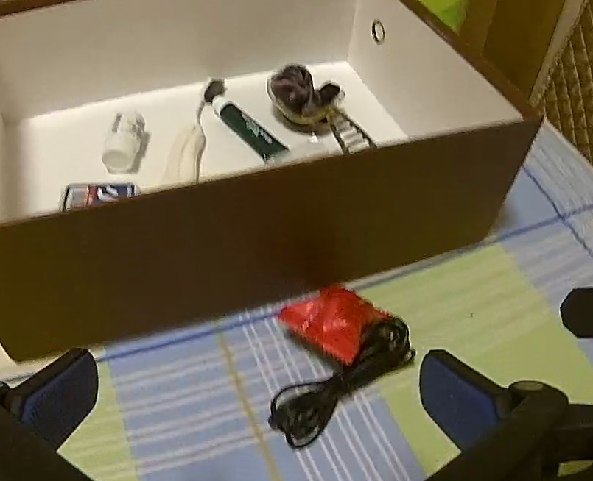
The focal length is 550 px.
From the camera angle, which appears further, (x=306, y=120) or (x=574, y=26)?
(x=574, y=26)

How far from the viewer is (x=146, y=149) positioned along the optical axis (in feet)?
1.415

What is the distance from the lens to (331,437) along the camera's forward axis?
0.294 m

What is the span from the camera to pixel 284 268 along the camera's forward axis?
329mm

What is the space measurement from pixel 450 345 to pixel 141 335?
0.635ft

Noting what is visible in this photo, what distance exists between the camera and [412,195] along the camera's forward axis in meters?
0.324

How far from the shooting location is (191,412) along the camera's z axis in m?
0.296

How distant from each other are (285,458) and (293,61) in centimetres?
37.2

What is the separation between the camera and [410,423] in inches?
11.95

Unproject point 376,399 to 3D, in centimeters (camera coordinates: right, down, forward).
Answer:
(4.7, 9.2, 31.2)

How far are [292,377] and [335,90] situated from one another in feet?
0.827

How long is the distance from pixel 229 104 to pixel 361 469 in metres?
0.311

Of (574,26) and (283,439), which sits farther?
(574,26)

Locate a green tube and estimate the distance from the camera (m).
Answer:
[256, 132], 0.445 m

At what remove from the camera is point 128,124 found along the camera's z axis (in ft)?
1.345

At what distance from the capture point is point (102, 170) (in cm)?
41.2

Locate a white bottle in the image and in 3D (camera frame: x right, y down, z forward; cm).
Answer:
[124, 137], at (-13.0, -7.9, 40.5)

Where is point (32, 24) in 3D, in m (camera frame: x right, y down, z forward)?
(-0.206, -0.171, 0.378)

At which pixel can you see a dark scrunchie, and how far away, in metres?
(296,85), 0.454 metres

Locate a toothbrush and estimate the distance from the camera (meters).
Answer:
[190, 143], 0.436 meters

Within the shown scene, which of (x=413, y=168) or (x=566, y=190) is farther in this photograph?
(x=566, y=190)
